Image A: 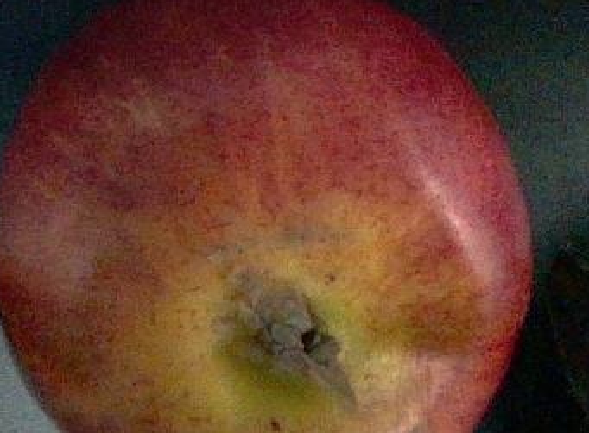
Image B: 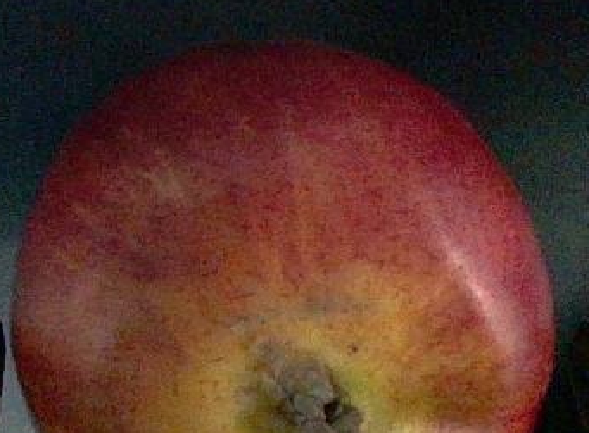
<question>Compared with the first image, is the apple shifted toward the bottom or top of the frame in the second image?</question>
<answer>Bottom</answer>
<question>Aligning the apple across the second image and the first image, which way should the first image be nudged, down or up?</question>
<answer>Down</answer>
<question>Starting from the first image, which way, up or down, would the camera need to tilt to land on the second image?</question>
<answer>Up</answer>
